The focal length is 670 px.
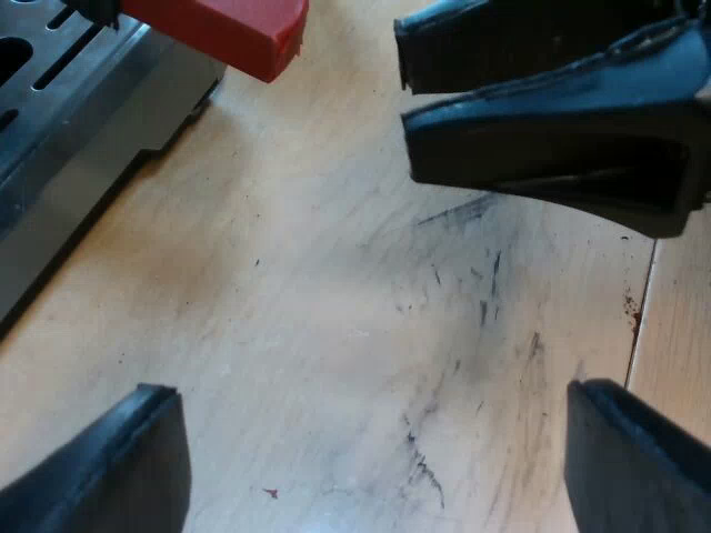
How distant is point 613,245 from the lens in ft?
1.14

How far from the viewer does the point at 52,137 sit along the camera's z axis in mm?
262

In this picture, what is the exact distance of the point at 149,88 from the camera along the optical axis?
297 mm

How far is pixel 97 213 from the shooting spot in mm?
312

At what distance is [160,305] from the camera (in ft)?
0.96

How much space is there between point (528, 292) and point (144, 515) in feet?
0.83

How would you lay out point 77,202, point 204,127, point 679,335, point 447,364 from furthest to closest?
point 204,127
point 679,335
point 447,364
point 77,202

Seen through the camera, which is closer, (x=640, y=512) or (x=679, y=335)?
(x=640, y=512)

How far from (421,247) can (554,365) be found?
0.08m

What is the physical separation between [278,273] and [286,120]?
0.319 ft

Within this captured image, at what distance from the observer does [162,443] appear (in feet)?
0.34

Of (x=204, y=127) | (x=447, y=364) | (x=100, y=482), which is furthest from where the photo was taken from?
(x=204, y=127)

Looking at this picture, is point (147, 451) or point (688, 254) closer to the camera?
point (147, 451)

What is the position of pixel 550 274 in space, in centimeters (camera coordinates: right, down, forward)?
(9.1, -0.4, 33.2)

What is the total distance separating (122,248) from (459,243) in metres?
0.16

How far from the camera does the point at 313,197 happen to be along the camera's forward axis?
33.7 centimetres

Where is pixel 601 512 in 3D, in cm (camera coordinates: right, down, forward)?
(3.7, 3.6, 10.7)

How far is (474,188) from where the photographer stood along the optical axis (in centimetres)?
17.9

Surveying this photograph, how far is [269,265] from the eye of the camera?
311mm

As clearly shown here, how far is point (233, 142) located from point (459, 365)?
162 millimetres

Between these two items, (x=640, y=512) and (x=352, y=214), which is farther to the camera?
(x=352, y=214)

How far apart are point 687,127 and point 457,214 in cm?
19.9

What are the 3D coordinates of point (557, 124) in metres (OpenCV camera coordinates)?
(0.045, -0.037, 0.157)
